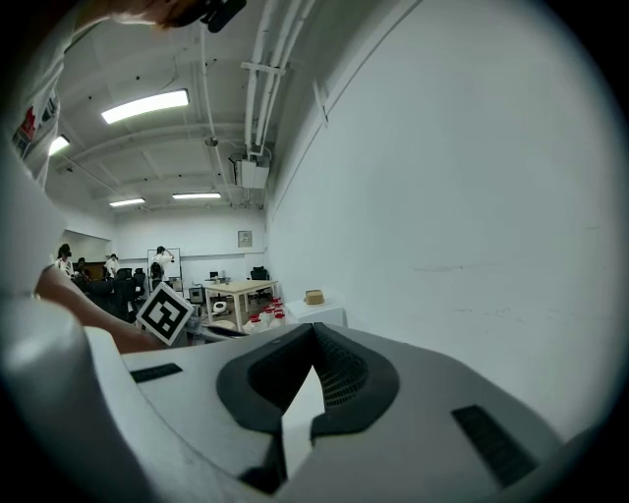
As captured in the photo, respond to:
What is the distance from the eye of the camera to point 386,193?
1.755 feet

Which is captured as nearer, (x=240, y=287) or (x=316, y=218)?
(x=316, y=218)

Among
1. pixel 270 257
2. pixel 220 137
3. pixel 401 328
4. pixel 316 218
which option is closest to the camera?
pixel 401 328

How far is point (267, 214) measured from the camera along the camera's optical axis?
433.6 centimetres

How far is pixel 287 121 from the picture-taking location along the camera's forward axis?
6.282 feet

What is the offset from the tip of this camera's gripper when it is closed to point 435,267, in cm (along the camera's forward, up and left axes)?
(26.5, 0.0, -38.4)

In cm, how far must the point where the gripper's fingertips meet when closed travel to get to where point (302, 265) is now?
147.4

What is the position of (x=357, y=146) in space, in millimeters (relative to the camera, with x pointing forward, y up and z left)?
(660, 538, -235)

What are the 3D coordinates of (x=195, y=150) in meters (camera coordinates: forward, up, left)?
(2.356, 2.175, 2.550)

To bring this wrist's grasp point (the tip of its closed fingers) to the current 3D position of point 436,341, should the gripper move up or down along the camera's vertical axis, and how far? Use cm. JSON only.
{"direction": "down", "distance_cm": 23.9}

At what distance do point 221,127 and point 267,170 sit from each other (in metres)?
1.235

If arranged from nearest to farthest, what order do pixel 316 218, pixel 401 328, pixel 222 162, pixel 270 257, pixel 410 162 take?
pixel 410 162 → pixel 401 328 → pixel 316 218 → pixel 222 162 → pixel 270 257

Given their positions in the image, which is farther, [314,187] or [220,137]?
[220,137]

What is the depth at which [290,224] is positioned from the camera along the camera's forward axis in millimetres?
1963

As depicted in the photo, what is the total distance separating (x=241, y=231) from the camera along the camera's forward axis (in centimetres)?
490.5

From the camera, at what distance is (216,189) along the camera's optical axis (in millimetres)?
3745

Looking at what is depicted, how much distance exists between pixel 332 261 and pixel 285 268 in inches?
59.72

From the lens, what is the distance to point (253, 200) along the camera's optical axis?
4683 mm

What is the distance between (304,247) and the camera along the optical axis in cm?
149.1

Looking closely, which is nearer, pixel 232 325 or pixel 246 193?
pixel 232 325

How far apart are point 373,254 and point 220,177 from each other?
176.12 inches

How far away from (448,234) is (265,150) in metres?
3.055

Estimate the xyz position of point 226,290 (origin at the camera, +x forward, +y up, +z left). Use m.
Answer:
(2.130, -0.640, 1.362)

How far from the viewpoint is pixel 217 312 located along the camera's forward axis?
2.920m

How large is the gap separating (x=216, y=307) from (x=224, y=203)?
344.0 centimetres

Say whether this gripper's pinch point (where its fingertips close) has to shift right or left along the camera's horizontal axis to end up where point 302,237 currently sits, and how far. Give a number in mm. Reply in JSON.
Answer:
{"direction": "left", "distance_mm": 95}

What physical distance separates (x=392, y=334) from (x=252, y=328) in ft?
5.369
